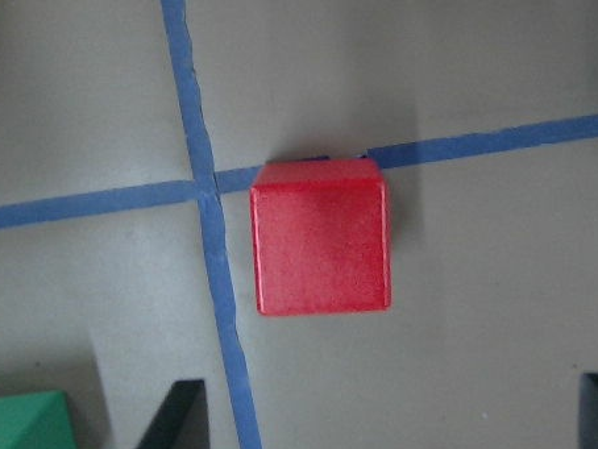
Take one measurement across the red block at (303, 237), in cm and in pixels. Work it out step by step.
True size ≈ 4.8 cm
Endpoints: (253, 240), (389, 233)
Size in the image = √((389 - 253)² + (240 - 233)²) = 136 px
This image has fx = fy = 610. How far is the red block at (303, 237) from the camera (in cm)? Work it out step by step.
Depth = focal length · true size / size in the image = 610 · 4.8 / 136 = 21.5 cm
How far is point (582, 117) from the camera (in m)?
0.262
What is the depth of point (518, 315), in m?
0.276
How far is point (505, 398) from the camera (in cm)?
28.2
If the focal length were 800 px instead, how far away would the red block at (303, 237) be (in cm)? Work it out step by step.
Depth = focal length · true size / size in the image = 800 · 4.8 / 136 = 28.2 cm
